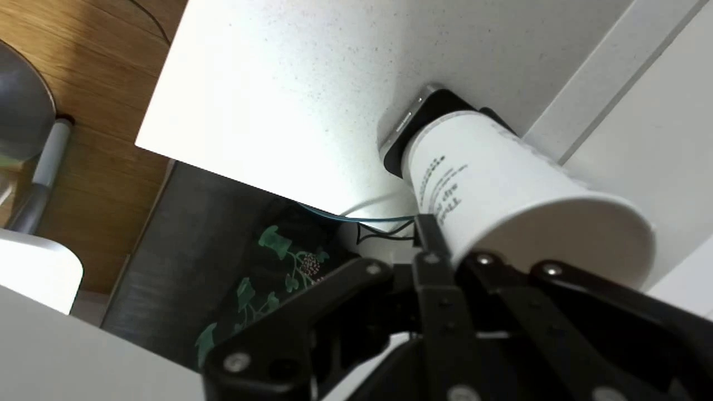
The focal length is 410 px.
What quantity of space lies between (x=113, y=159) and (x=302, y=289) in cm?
93.5

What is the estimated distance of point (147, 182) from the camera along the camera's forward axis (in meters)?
1.591

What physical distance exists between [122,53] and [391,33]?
1081 millimetres

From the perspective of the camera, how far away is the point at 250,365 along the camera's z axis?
8.4cm

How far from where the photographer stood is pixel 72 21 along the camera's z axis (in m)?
1.224

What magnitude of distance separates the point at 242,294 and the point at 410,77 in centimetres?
90.8

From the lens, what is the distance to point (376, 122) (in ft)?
2.339

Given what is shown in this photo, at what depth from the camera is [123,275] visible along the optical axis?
4.106 ft

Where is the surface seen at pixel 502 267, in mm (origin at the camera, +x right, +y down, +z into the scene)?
(44, 20, 125)

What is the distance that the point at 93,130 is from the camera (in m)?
1.423

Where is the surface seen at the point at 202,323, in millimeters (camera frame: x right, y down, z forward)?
(-538, 415, 1397)

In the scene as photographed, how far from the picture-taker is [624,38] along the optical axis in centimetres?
71.6

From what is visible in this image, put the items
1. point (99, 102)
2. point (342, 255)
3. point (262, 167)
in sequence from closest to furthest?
1. point (262, 167)
2. point (342, 255)
3. point (99, 102)

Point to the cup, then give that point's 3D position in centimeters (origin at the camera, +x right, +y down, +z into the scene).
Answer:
(501, 172), at (5.3, -1.1, 15.1)

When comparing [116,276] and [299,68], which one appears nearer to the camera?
[299,68]

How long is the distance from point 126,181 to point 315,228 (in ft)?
2.839

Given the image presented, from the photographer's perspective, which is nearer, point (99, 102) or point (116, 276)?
point (99, 102)

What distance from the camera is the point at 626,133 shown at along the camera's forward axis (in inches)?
26.91
